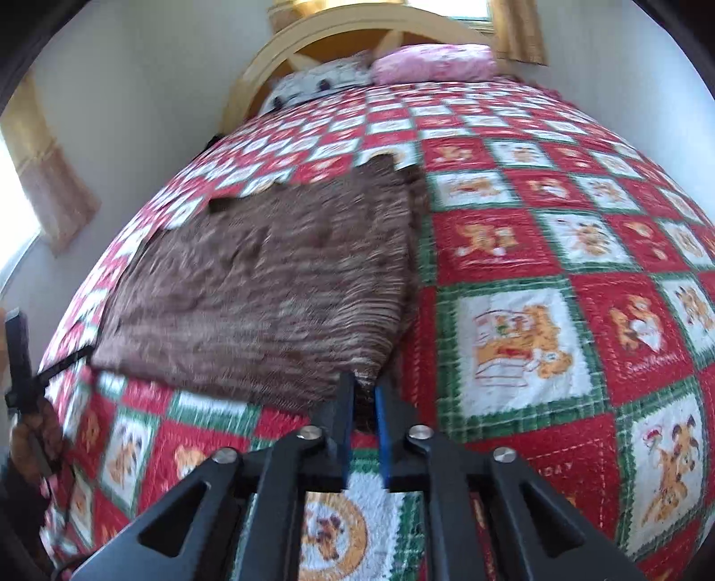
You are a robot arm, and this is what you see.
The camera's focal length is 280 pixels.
extra camera distance the spot at pixel 384,145 compared to the spot at pixel 386,219 (centimeters) ... 14.6
nearest to cam (the spot at pixel 196,343|the spot at pixel 229,385) ... spot at pixel 229,385
the spot at pixel 442,246 distance from viewpoint (centimeters) ... 19.4
deeper of the spot at pixel 190,433 and the spot at pixel 236,109 ... spot at pixel 236,109
real distance the spot at pixel 229,385 to the spot at pixel 442,246 (centimeters) ... 17.4
